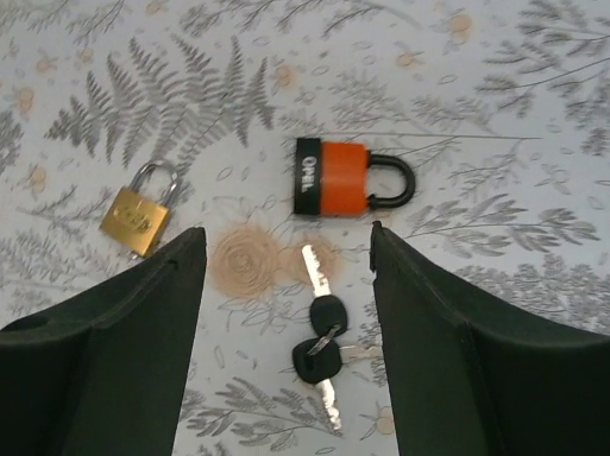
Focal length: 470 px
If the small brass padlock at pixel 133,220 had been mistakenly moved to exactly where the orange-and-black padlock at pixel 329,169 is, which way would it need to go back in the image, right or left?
left

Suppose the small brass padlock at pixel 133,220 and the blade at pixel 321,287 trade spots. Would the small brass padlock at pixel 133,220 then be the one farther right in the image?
yes

